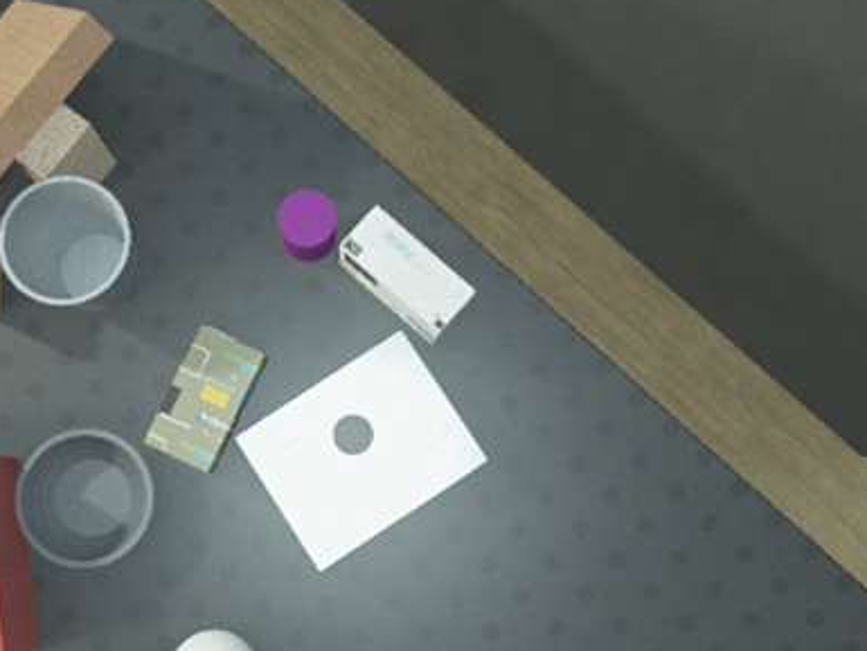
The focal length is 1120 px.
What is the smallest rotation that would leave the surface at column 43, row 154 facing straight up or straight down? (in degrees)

about 1 deg

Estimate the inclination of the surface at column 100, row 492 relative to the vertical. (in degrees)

about 90 deg

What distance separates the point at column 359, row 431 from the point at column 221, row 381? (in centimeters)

about 10 cm

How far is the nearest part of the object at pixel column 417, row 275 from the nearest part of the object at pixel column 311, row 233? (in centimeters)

about 1 cm

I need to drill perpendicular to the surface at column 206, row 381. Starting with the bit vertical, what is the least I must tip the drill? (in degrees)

about 0 deg

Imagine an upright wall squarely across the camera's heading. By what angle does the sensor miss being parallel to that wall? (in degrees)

about 81 deg

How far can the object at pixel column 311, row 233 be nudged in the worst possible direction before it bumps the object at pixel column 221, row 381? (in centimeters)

about 7 cm

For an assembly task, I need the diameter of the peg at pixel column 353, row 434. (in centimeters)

about 3 cm

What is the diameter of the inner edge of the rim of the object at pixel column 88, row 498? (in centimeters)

about 8 cm

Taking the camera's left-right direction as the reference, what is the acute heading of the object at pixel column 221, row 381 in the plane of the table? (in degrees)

about 65 deg

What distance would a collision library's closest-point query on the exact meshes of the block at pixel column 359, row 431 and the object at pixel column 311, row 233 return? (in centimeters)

about 7 cm

